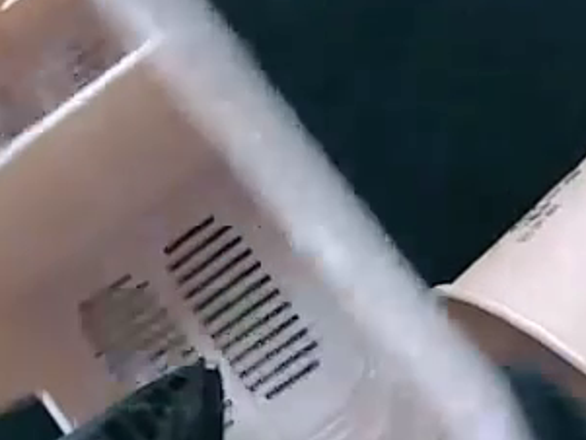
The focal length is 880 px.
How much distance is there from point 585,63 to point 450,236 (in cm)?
6.2

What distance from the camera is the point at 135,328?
249 millimetres

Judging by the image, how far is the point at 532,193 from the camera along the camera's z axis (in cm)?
25.4

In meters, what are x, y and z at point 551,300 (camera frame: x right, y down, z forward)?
(0.057, 0.018, 0.194)

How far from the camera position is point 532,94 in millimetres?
253

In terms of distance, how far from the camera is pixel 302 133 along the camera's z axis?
0.834 ft

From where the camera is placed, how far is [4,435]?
0.837 ft

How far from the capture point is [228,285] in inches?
9.77

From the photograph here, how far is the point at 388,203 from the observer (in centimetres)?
25.4

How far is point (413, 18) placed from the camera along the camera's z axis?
25.5 cm

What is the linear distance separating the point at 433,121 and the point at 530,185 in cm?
3.3

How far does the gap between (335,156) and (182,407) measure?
14.5cm

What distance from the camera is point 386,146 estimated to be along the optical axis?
25.4 cm

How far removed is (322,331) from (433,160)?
58 mm

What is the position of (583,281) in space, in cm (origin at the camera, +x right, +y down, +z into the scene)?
(6.3, 1.3, 19.4)

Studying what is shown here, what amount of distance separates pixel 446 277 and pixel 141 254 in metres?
0.09

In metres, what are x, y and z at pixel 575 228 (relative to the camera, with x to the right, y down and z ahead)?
(0.066, 0.002, 0.207)
